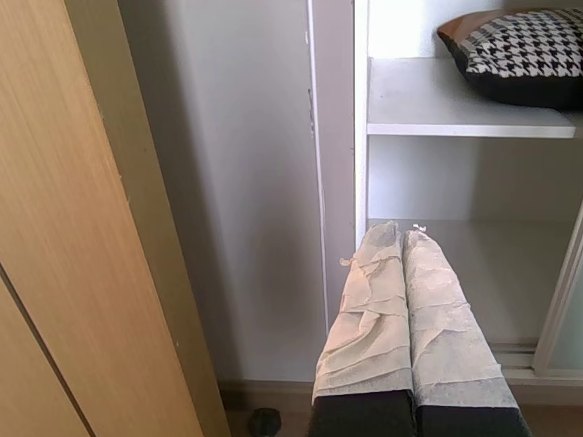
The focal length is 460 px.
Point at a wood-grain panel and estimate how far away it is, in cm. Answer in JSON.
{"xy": [24, 245], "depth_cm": 35.3}
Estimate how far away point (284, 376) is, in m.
0.845
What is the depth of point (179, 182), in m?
0.633
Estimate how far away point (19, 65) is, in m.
0.261
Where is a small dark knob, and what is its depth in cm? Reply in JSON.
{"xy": [264, 424], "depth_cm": 84.3}
